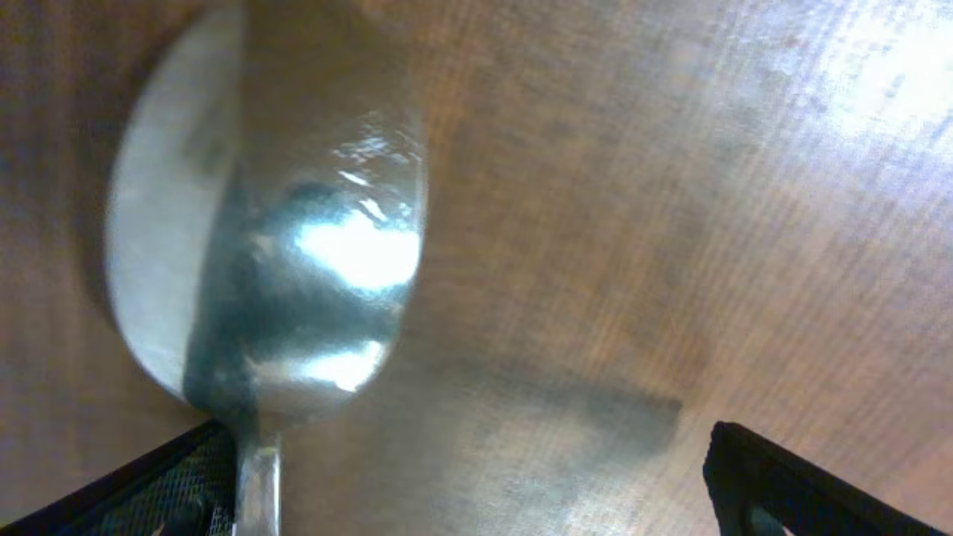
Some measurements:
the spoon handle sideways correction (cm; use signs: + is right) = -4.2
